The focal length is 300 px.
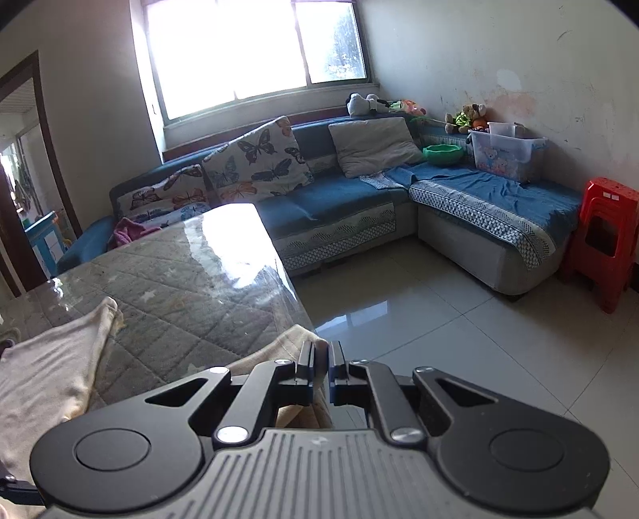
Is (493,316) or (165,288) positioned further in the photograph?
(493,316)

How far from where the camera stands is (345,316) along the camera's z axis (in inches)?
48.99

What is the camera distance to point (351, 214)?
143.4 cm

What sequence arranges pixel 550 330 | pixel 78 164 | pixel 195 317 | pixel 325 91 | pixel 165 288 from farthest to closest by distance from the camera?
pixel 325 91
pixel 78 164
pixel 550 330
pixel 165 288
pixel 195 317

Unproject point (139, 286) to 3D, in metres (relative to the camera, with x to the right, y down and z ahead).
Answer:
(-0.254, 0.015, 0.364)

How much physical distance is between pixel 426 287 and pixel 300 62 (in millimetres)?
2379

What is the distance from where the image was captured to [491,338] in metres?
0.98

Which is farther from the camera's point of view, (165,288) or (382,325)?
(382,325)

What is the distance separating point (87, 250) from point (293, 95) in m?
2.12

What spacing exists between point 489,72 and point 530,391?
1.79 metres

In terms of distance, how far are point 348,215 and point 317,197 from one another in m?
0.24

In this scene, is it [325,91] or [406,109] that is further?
[325,91]

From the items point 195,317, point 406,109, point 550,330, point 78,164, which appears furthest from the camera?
point 406,109

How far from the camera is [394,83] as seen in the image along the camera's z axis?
7.379 feet

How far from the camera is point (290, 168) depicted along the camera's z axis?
177.8 cm

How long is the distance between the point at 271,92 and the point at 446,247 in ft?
6.91

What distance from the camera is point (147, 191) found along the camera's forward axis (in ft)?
5.12

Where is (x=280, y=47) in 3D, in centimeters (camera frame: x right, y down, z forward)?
(-36.7, -211.9, 214.7)

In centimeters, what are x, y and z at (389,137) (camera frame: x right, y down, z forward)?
(48.3, -95.5, 186.8)

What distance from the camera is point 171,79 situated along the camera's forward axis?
1.97m

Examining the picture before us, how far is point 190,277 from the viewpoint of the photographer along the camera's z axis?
13.98 inches

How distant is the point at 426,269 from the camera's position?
1.43 meters

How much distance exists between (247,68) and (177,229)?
2454 millimetres
